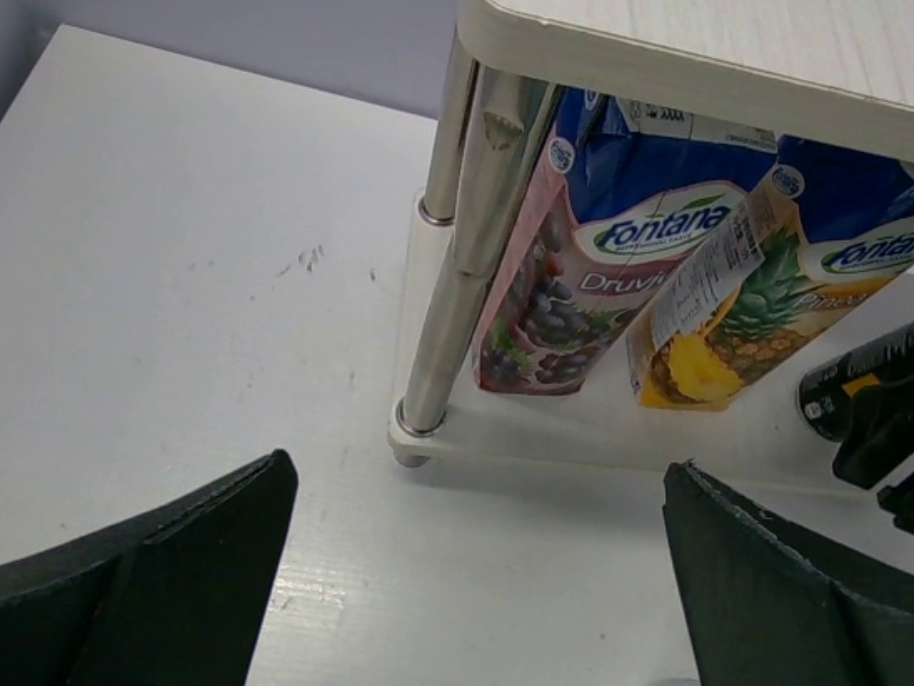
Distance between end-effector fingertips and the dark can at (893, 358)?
approx. 0.347 m

